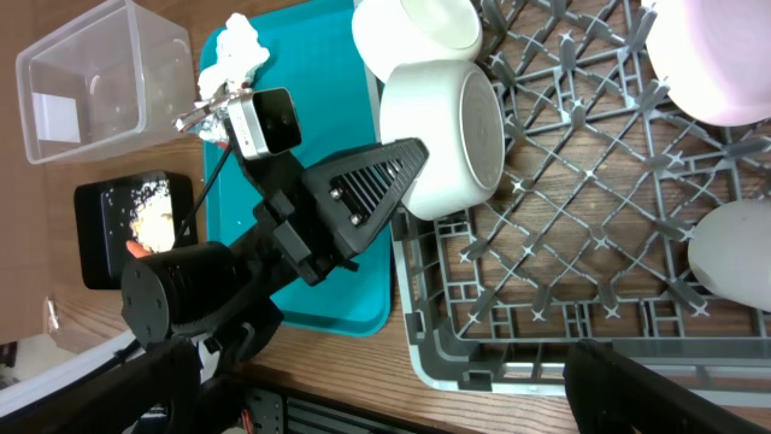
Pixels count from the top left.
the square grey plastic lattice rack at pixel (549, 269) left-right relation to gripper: Right.
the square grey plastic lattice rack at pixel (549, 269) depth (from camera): 38 centimetres.
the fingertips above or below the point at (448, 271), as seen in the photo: Below.
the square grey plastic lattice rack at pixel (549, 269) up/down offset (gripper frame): Down by 14 centimetres.
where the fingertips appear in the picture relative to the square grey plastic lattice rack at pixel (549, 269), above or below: Below.
